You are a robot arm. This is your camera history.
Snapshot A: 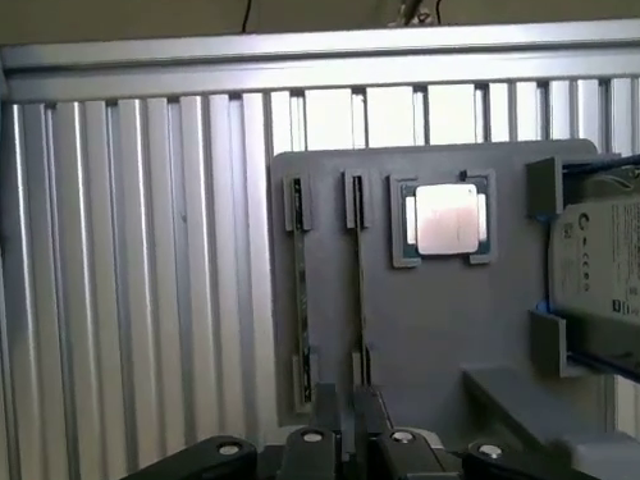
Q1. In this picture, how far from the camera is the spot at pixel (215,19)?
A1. That's 117.3 cm.

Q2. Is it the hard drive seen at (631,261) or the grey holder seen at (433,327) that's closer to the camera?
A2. The hard drive sits closer.

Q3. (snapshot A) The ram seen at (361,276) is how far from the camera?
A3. Its depth is about 31.0 cm.

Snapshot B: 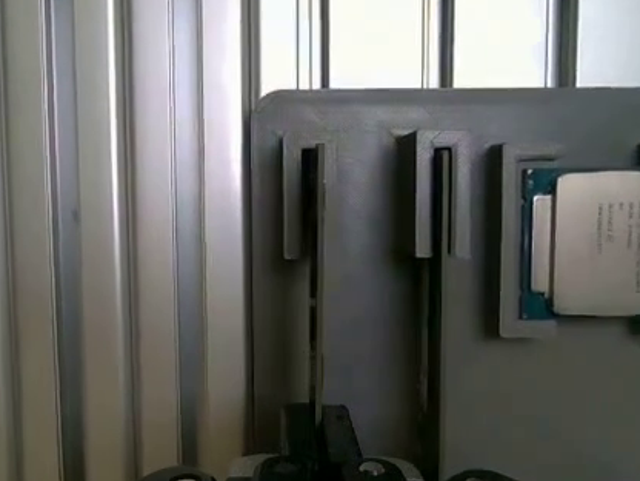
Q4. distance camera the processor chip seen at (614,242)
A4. It's 18.4 cm away.

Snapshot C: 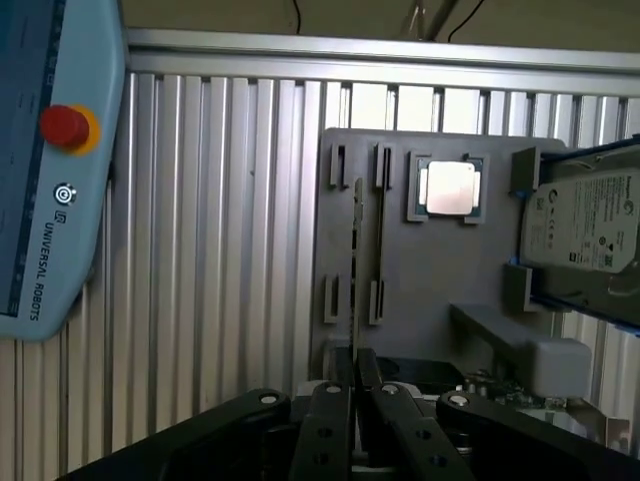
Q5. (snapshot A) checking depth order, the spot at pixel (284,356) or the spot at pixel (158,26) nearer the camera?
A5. That's the spot at pixel (284,356).

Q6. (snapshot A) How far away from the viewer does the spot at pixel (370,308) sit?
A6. Estimated at 32.1 cm.

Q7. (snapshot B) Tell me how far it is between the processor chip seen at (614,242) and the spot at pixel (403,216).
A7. I'd say 6.1 cm.

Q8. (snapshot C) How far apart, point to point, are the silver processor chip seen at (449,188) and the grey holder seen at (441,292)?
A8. Roughly 8.8 cm in a straight line.

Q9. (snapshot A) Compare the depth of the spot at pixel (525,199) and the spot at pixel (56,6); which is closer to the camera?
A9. Closer: the spot at pixel (525,199)

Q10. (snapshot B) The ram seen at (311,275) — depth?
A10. Maybe 18.4 cm.

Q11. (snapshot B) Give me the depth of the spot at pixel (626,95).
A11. It's 19.6 cm away.

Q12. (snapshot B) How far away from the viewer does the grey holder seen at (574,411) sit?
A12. The camera is 20.1 cm from the grey holder seen at (574,411).

